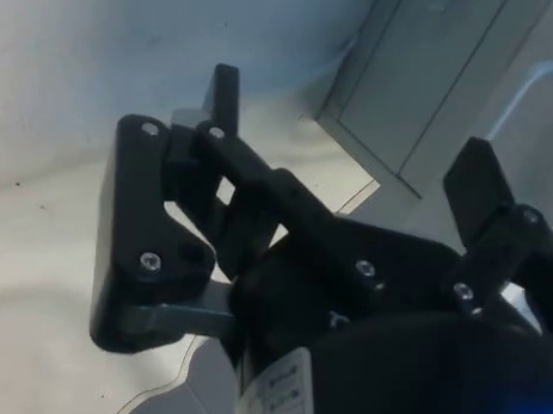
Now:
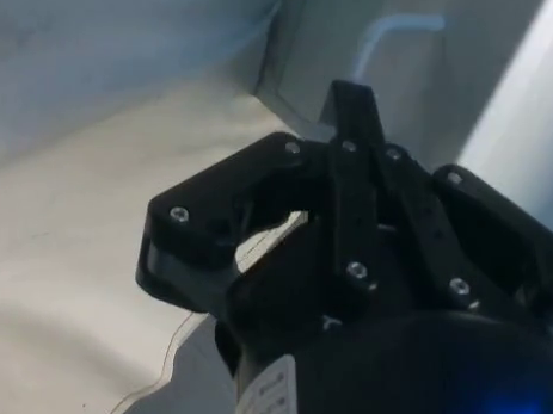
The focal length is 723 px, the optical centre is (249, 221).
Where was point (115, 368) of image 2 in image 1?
[139, 363]
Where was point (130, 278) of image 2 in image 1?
hidden
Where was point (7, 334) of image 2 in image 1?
[62, 315]
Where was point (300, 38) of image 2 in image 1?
[370, 74]
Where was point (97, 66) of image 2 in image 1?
[202, 75]
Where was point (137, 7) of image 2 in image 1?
[246, 28]
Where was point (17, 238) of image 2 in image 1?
[96, 223]
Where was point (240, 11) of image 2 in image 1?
[324, 43]
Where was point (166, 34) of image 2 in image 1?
[262, 55]
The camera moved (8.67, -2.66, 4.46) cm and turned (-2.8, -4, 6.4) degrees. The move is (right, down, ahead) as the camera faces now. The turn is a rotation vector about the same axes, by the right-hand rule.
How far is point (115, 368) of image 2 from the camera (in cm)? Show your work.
Same point in image 1: (139, 363)
Lens distortion: small
Without the rotation = (139, 363) rotated by (2.8, 4, -6.4) degrees = (205, 334)
Parallax in x = 205 − 115 = 90 px
Pixels from centre = 205 − 249 = -44 px
Depth = (focal length × move right − pixels from centre × move ahead) ÷ parallax = (723 × 8.67 − (-44) × 4.46) ÷ 90 = (6268.41 − (-196.24)) ÷ 90 = 6464.65 ÷ 90 = 71.8 cm
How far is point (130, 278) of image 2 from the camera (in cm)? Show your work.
Same point in image 1: hidden, so can't triangulate
Depth by eye ≈ 64.0 cm
